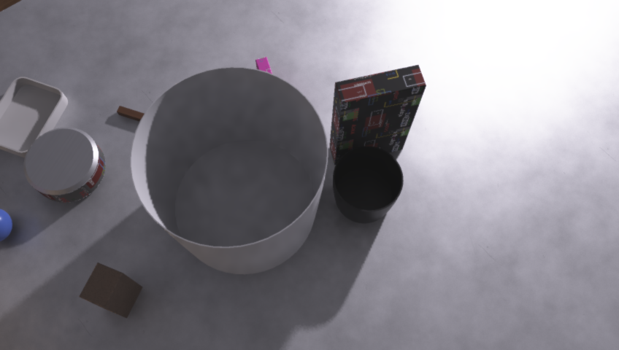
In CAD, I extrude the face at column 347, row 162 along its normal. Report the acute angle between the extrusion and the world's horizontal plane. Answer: approx. 4°
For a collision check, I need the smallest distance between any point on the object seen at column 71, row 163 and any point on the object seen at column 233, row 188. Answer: approx. 8.8 cm
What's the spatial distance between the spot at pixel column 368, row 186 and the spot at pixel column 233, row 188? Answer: approx. 15.9 cm
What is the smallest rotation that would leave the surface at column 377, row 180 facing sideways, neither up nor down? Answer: approx. 90°
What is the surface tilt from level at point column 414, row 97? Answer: approx. 90°
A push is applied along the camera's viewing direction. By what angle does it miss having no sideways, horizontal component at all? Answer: approx. 22°
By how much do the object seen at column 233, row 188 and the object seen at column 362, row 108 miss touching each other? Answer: approx. 2.5 cm
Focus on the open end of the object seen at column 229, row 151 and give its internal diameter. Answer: approx. 18.1 cm
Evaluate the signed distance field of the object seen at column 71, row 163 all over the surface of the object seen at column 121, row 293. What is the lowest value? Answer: approx. 10.7 cm
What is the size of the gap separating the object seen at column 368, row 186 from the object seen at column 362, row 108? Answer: approx. 0.8 cm
